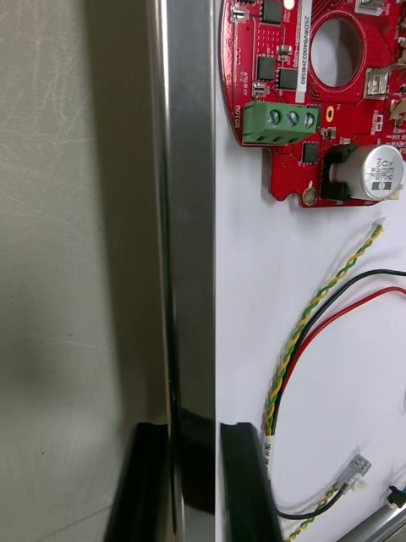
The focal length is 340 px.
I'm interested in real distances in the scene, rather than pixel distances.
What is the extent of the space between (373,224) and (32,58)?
0.435 ft

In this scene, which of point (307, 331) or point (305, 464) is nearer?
point (307, 331)

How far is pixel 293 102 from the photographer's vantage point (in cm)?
10.2

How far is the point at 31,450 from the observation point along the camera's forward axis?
96 millimetres

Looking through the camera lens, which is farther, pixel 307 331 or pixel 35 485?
pixel 307 331

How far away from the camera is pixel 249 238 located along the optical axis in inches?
4.46

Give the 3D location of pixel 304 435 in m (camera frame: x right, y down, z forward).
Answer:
(0.051, 0.078, 0.156)

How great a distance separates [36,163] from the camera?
78 millimetres

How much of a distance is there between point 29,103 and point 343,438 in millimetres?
195

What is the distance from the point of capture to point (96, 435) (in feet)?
0.34

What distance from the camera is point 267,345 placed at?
0.13 meters

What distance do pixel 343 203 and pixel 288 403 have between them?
0.287 feet

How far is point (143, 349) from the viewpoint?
10.5 centimetres

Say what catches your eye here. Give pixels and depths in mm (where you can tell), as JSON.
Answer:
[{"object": "bench", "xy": [76, 254], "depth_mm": 88}, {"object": "tray", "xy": [191, 212]}, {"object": "round red board", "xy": [296, 102]}, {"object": "cables", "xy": [326, 321]}]

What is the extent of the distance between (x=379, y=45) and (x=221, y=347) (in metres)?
0.11

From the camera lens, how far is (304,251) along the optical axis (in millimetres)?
126

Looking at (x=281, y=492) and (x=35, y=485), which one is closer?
(x=35, y=485)

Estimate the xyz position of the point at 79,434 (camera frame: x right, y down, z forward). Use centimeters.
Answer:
(-3.6, 5.1, 10.2)
